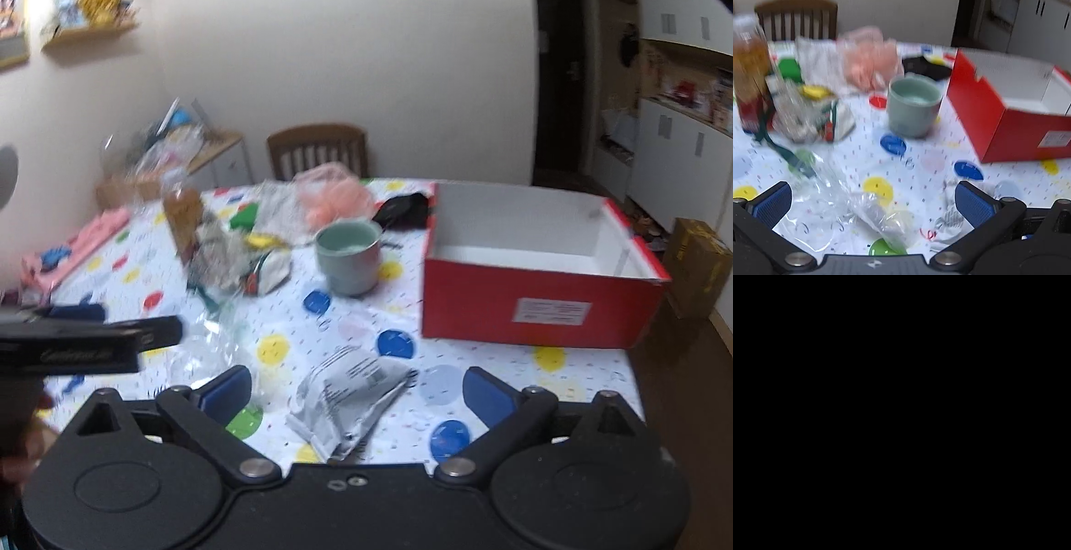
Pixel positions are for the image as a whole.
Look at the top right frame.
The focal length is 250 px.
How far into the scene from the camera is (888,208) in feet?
1.042

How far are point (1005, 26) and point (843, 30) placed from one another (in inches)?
85.45

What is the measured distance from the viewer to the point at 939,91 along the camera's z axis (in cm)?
40.6

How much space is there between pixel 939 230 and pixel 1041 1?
258.4 cm

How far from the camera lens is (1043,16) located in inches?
78.62

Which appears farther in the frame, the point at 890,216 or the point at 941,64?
the point at 941,64

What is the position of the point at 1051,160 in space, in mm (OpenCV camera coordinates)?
(290, 48, 431)

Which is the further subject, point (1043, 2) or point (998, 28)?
point (998, 28)

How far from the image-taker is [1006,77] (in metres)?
0.547

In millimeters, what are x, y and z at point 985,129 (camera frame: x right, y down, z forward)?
(131, -11, 386)

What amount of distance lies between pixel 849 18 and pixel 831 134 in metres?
1.132

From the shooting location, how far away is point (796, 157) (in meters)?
0.354

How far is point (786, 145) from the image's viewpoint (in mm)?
367

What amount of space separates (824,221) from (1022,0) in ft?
9.320

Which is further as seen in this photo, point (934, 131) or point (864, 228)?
point (934, 131)

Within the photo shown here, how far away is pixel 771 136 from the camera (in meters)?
0.375

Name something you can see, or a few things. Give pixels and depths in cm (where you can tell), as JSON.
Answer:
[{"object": "tea bottle", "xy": [749, 73], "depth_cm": 31.9}, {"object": "wooden chair", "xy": [796, 17], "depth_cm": 118.3}, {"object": "clear plastic bag", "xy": [876, 216]}, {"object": "green cup", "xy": [914, 107], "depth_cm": 37.9}]

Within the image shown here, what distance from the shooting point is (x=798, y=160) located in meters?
0.350
